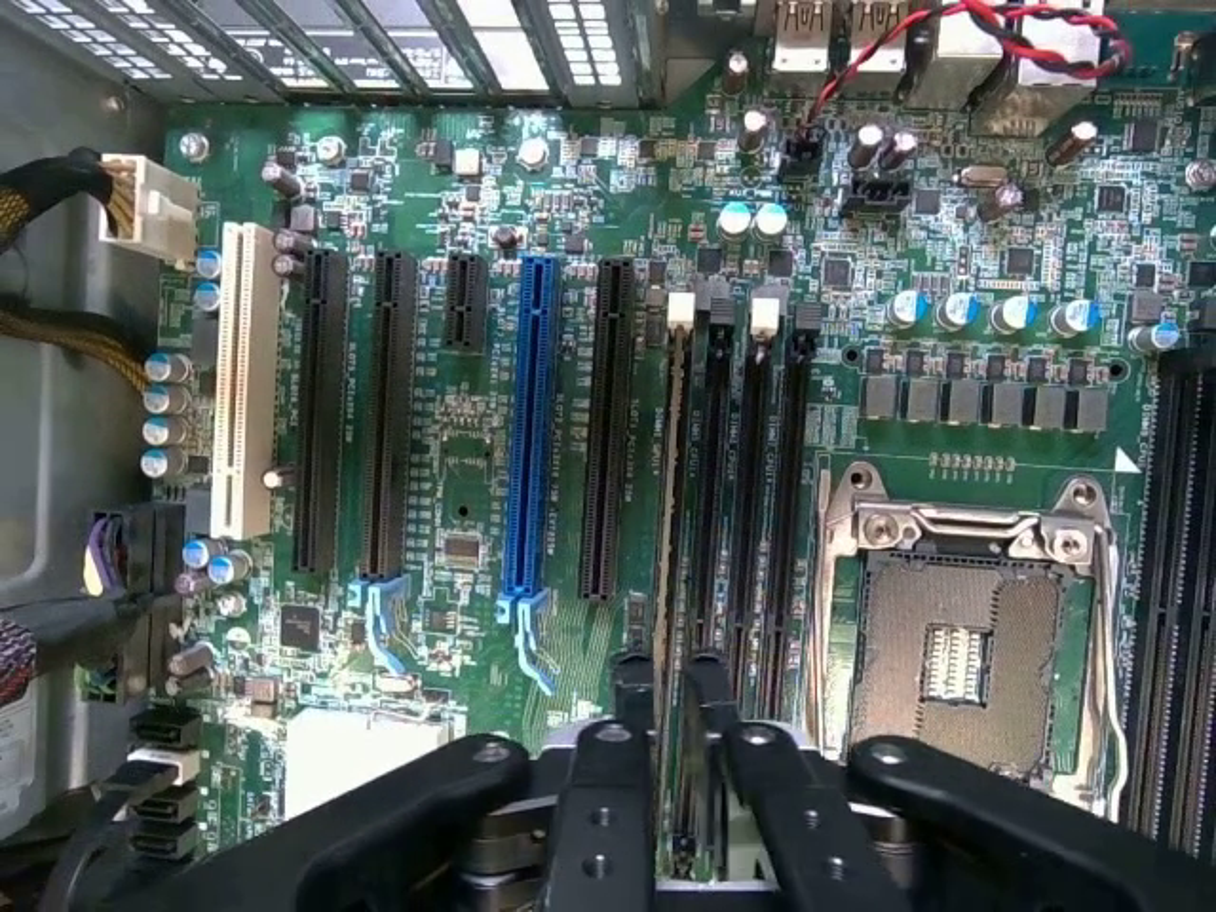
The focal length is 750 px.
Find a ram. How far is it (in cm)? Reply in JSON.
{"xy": [669, 494], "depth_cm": 19.9}
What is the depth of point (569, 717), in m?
0.208
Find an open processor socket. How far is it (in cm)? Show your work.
Position in the image: (960, 646)
Endpoints: (813, 628), (1112, 646)
Apparent span = √((1112 - 813)² + (646 - 628)²) = 300 px
Actual span ≈ 7.4 cm
Depth = focal length × actual span / apparent span = 750 × 7.4 / 300 = 18.5 cm
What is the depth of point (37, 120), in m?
0.184
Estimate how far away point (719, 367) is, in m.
0.195
